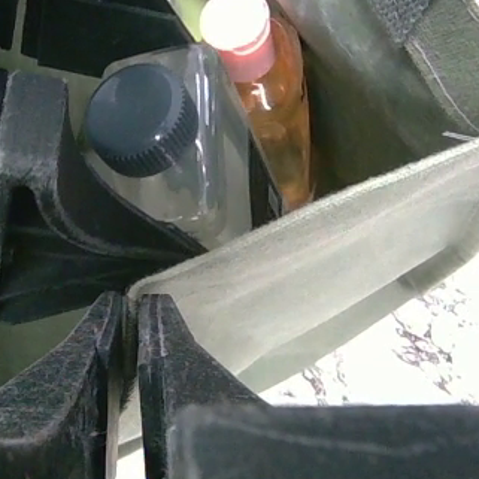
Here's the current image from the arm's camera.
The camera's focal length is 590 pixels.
Question: How far from the tips of my gripper is the white cap at (236,17) in cm? Leave out the unit.
Answer: 15.8

Question: Is my end effector aligned on the amber pump bottle at (258,47) inside 3 centimeters? Write 1 for yes and 0 for no.
Answer: 0

Question: Teleop check — nudging the hand 10 centimeters forward, would it still be short of the black cap at (143,114)? Write 1 for yes and 0 for no.
Answer: 0

